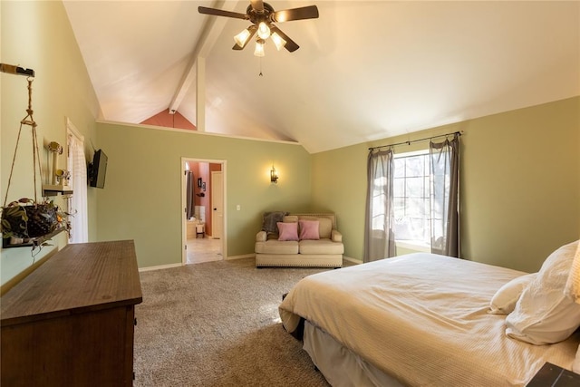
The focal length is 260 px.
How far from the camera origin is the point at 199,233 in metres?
7.97

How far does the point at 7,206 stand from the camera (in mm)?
1083

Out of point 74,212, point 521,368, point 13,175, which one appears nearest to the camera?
point 521,368

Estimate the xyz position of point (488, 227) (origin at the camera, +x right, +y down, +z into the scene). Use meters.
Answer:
(2.47, 0.43, 3.24)

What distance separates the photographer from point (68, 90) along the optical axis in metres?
2.40

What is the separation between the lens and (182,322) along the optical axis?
2.70 m

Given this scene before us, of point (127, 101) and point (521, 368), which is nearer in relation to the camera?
point (521, 368)

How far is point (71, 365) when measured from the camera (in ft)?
2.85

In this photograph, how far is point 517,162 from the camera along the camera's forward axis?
298cm

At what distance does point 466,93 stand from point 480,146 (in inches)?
27.8

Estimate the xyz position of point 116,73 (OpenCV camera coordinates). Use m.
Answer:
(-2.53, -1.74, 3.80)

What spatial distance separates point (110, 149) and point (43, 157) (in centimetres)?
280

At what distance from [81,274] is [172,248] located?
3698 millimetres

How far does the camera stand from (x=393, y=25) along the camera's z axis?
2.67m

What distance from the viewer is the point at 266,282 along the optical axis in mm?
3902

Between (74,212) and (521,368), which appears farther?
(74,212)

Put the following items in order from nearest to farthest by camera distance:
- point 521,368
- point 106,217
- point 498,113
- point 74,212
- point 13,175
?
point 521,368
point 13,175
point 74,212
point 498,113
point 106,217

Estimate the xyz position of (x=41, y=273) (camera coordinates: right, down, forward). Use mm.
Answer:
(-1211, 388, 1269)

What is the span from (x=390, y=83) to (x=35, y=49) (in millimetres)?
3396

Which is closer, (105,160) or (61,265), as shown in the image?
(61,265)

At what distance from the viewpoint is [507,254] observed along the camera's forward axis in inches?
121

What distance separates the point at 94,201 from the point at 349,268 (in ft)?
12.8

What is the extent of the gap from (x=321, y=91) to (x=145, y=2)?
246 centimetres
